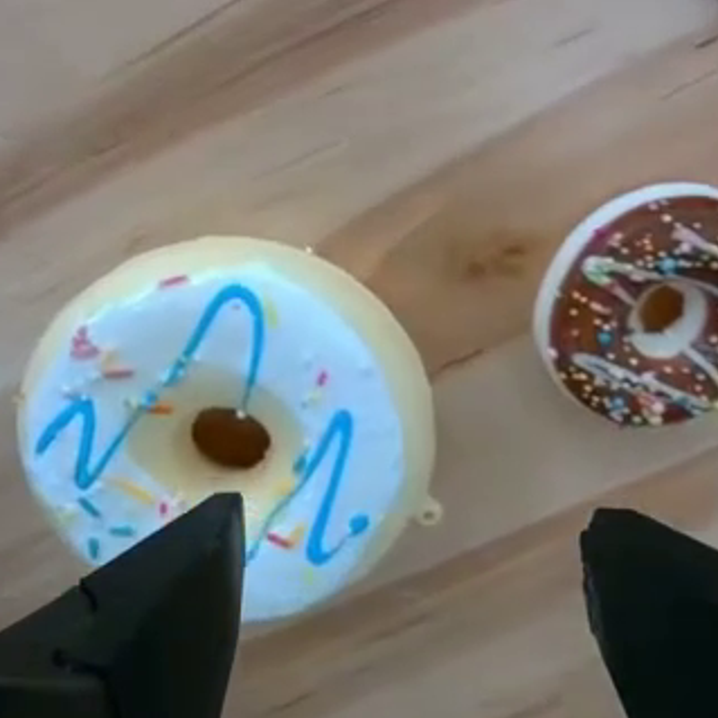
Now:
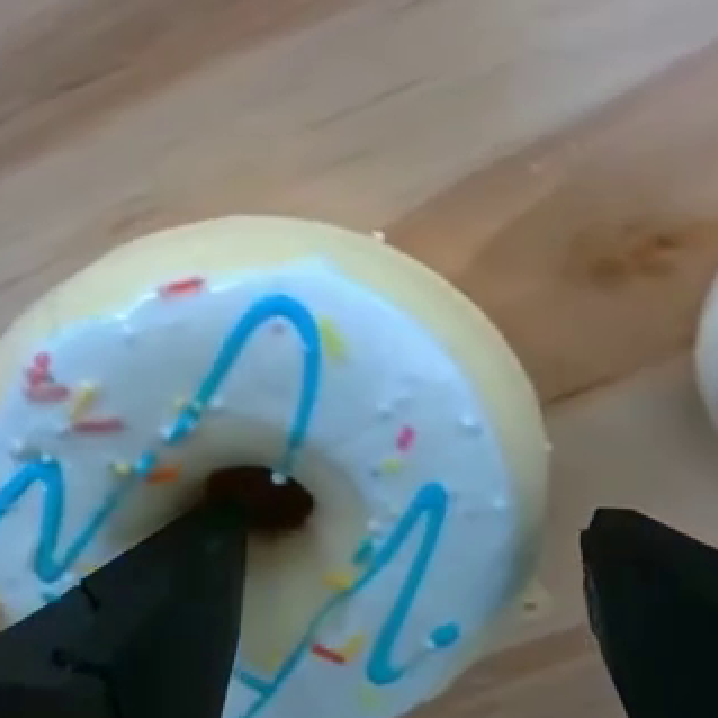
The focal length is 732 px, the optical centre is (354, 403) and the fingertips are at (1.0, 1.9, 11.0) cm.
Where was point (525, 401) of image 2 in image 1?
[408, 355]
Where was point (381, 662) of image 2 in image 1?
[316, 546]
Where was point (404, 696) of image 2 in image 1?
[333, 574]
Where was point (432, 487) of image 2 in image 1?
[342, 412]
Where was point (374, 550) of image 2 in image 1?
[307, 461]
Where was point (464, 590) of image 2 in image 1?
[370, 489]
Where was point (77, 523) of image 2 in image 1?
[103, 443]
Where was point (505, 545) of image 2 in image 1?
[398, 456]
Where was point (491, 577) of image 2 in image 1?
[389, 479]
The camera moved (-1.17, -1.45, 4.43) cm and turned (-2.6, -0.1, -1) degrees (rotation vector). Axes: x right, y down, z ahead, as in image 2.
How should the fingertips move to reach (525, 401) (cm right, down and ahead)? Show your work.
Match in image 1: (408, 355)
Lens distortion: small
Corrected for the turn = (408, 355) rotated by (2.6, 0.1, 1) degrees = (411, 322)
Shift in x = 411 − 525 = -114 px
Pixels from centre = 411 − 354 = 57 px
Depth = (focal length × move right − pixels from centre × move ahead) / shift = (732 × (-1.17) − 57 × 4.43) / (-114) = (-856.44 − 252.51) / (-114) = -1108.95 / (-114) = 9.7 cm
Right of the camera = (x − centre x) × depth / focal length = (525 − 354) × 9.7 / 732 = 2.3 cm
Down from the camera = (y − centre y) × depth / focal length = (401 − 403) × 9.7 / 732 = 0.0 cm
From the fingertips = (right, down, depth) − fingertips = (2.3, 0.0, 9.7) − (1.0, 1.9, 11.0) = (1.3, -1.9, -1.3) cm
Between the fingers? no
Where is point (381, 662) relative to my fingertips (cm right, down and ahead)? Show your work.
Match in image 1: (316, 546)
Lens distortion: small
Corrected for the turn = (316, 546) rotated by (2.6, 0.1, 1) degrees = (315, 511)
Shift in y = 511 − 662 = -151 px
Pixels from centre = 511 − 403 = 108 px
Depth = (focal length × move down − pixels from centre × move ahead) / shift = (732 × (-1.45) − 108 × 4.43) / (-151) = (-1061.4 − 478.44) / (-151) = -1539.84 / (-151) = 10.2 cm
Right of the camera = (x − centre x) × depth / focal length = (381 − 354) × 10.2 / 732 = 0.4 cm
Down from the camera = (y − centre y) × depth / focal length = (662 − 403) × 10.2 / 732 = 3.6 cm
From the fingertips = (right, down, depth) − fingertips = (0.4, 3.6, 10.2) − (1.0, 1.9, 11.0) = (-0.6, 1.7, -0.8) cm
Between the fingers? maybe
